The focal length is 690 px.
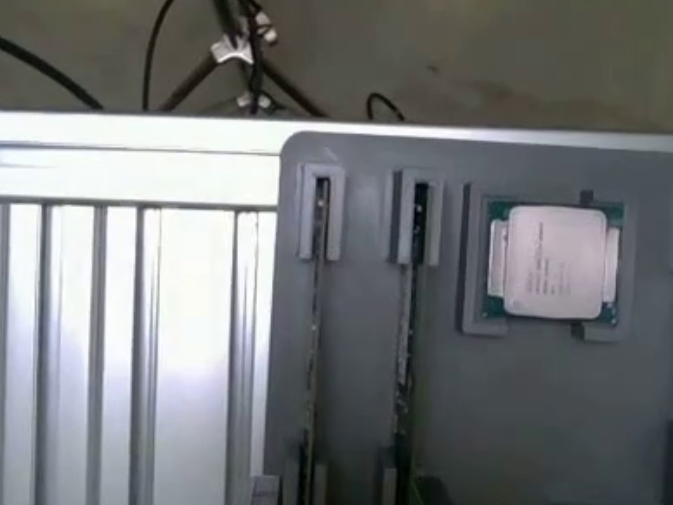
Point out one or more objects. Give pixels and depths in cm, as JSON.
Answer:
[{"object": "grey holder tray", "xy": [571, 424], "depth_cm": 27.9}, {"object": "CPU chip", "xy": [554, 264], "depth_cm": 26.3}, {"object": "ribbed metal table", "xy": [70, 372], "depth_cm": 27.1}]

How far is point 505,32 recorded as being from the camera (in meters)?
1.150

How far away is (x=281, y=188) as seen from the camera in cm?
26.7

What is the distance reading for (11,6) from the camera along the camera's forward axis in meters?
1.086

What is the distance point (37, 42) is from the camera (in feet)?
3.579

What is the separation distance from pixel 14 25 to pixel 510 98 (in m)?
0.834

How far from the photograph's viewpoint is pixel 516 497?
279 mm

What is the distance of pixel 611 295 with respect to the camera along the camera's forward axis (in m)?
0.267

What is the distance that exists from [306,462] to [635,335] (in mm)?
140

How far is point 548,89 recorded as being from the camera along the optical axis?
45.61 inches

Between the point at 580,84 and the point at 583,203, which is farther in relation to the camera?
the point at 580,84

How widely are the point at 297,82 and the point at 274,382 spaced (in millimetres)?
910

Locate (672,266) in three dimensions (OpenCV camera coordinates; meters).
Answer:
(0.133, 0.005, 0.279)

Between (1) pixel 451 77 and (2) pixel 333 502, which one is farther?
(1) pixel 451 77

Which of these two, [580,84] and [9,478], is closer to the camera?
[9,478]

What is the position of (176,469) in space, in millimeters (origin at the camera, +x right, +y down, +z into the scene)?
(-65, 88, 275)

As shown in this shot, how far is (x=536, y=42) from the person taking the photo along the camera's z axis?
3.790 ft

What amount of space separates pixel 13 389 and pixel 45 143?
0.330 ft
